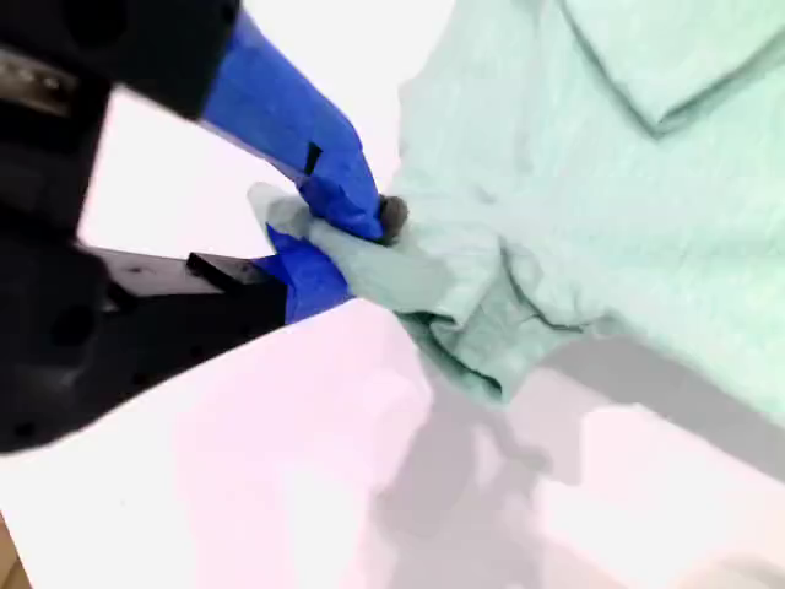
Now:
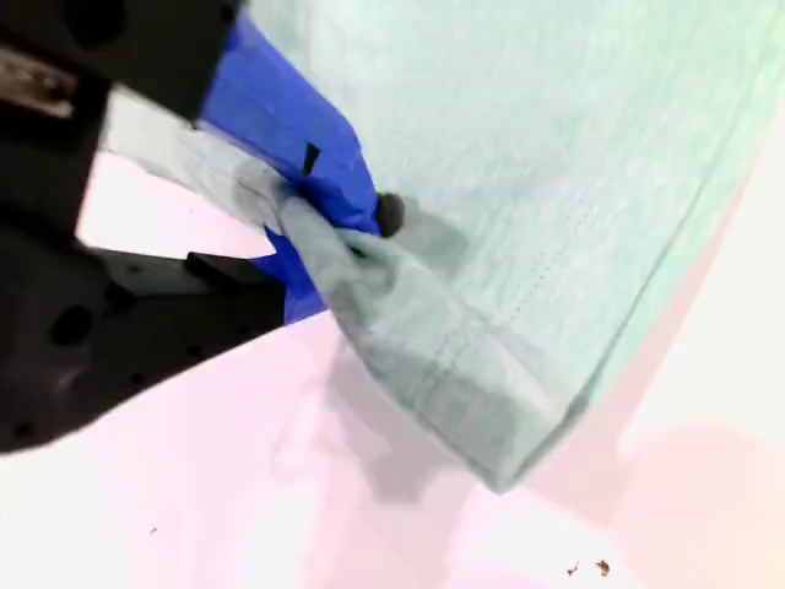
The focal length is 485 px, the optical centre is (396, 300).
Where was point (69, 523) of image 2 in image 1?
out of view
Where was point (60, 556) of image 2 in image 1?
out of view
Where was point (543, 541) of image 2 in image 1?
out of view
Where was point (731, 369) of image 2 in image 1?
out of view
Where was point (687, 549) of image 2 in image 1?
out of view
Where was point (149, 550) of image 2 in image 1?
out of view
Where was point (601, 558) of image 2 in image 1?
out of view
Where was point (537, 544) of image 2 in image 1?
out of view
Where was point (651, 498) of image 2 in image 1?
out of view
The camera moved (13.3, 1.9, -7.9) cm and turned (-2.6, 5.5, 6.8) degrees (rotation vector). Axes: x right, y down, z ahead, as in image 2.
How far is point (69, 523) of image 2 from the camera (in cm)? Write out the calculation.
Same point in image 1: out of view, so can't triangulate
Depth by eye ≈ 24.6 cm
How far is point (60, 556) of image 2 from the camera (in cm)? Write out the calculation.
Same point in image 1: out of view, so can't triangulate
Depth by eye ≈ 24.7 cm
